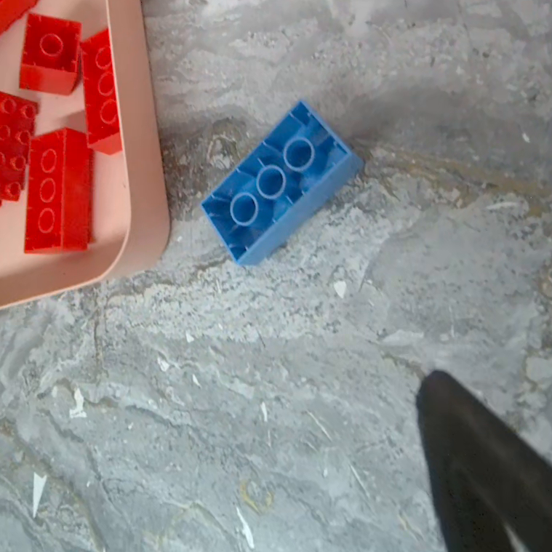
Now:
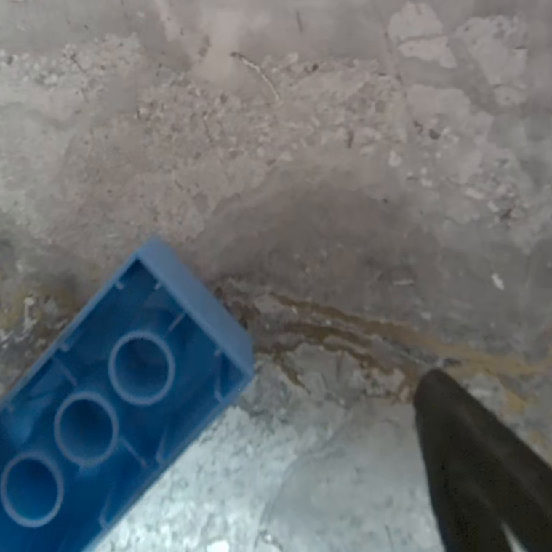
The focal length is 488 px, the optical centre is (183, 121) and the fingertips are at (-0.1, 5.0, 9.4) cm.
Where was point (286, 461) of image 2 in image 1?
[383, 238]
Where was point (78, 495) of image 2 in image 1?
[264, 211]
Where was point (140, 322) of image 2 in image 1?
[300, 133]
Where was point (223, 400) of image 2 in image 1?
[336, 165]
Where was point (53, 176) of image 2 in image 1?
[268, 89]
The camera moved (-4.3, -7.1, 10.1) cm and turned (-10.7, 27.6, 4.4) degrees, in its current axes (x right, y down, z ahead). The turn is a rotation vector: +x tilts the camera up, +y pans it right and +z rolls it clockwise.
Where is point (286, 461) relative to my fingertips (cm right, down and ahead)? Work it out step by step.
In image 1: (383, 238)
Lens distortion: small
Without the rotation = (383, 238) rotated by (10.7, -27.6, -4.4) degrees = (140, 133)
Shift in y = 133 - 461 = -328 px
Pixels from centre = 133 - 121 = 12 px
Depth = (focal length * move down - pixels from centre * move ahead) / shift = (488 * (-7.1) - 12 * 10.1) / (-328) = (-3464.8 - 121.2) / (-328) = -3586 / (-328) = 10.9 cm
Right of the camera ~ 2.3 cm
Down from the camera ~ 7.1 cm
From the fingertips = (right, down, depth) - fingertips = (2.3, 7.1, 10.9) - (-0.1, 5.0, 9.4) = (2.4, 2.1, 1.5) cm
If I closed now, would that point be between the fingertips? no
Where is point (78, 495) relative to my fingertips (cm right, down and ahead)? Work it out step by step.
In image 1: (264, 211)
Lens distortion: small
Without the rotation = (264, 211) rotated by (10.7, -27.6, -4.4) degrees = (26, 121)
Shift in y = 121 - 495 = -374 px
Pixels from centre = 121 - 121 = 0 px
Depth = (focal length * move down - pixels from centre * move ahead) / shift = (488 * (-7.1) - 0 * 10.1) / (-374) = (-3464.8 - 0) / (-374) = -3464.8 / (-374) = 9.3 cm
Right of the camera ~ -2.0 cm
Down from the camera ~ 6.7 cm
From the fingertips = (right, down, depth) - fingertips = (-2.0, 6.7, 9.3) - (-0.1, 5.0, 9.4) = (-1.9, 1.7, -0.1) cm
If I closed now, would that point be between the fingertips? maybe
